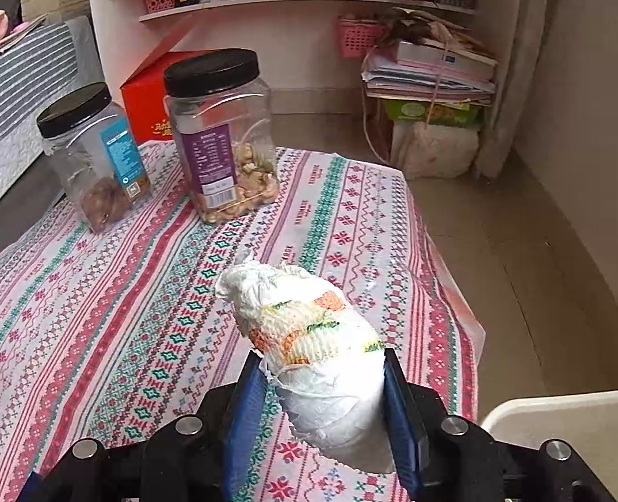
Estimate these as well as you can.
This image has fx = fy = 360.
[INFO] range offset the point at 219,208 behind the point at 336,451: 265mm
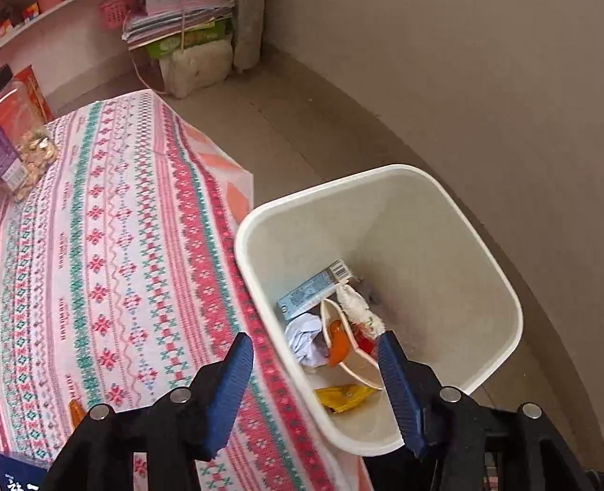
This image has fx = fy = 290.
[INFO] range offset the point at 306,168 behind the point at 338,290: 240mm
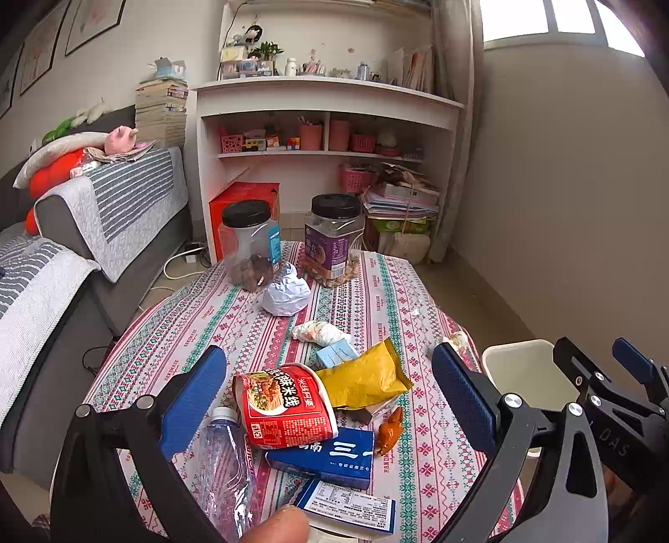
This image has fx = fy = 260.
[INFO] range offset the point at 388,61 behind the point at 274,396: 699mm
